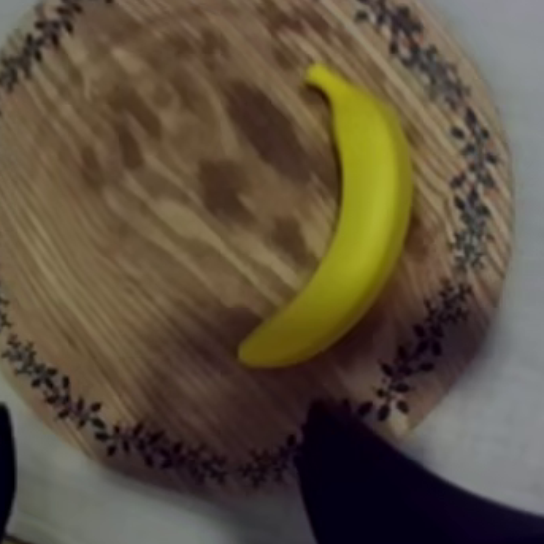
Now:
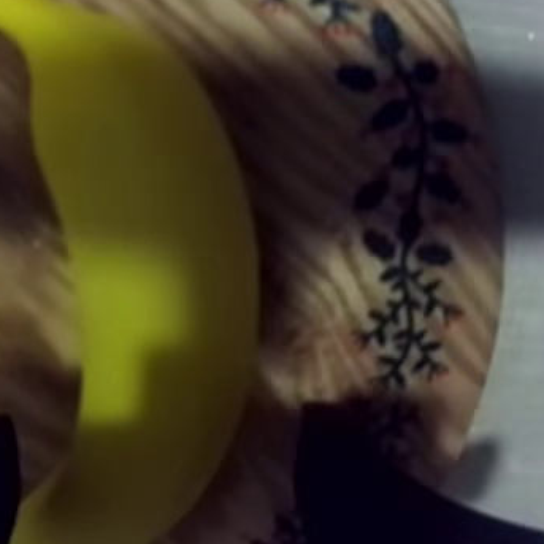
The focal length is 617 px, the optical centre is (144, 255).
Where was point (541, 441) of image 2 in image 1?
[534, 317]
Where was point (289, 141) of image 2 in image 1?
[429, 148]
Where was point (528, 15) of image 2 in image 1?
[525, 112]
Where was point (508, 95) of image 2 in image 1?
[515, 144]
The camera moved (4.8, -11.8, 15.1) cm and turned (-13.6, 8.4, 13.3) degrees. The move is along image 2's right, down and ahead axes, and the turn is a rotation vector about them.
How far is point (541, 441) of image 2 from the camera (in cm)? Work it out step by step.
Same point in image 1: (534, 317)
Lens distortion: too large to triangulate
Depth ≈ 12.2 cm
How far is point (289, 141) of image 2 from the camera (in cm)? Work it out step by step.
Same point in image 1: (429, 148)
Lens distortion: too large to triangulate
Depth ≈ 10.9 cm
